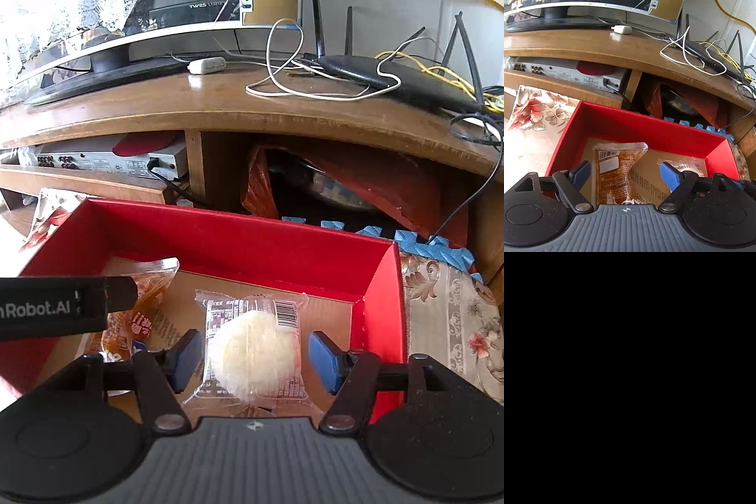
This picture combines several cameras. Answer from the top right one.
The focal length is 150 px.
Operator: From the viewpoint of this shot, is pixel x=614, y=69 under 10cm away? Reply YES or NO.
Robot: NO.
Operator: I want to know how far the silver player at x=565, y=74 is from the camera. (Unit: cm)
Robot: 28.8cm.
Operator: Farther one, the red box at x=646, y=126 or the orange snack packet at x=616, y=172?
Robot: The red box.
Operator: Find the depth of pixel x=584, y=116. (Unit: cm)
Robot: 22.3cm.
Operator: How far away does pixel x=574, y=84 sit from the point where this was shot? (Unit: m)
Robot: 0.268m.
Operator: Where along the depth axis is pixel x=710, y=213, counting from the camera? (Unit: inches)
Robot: 1.9in.
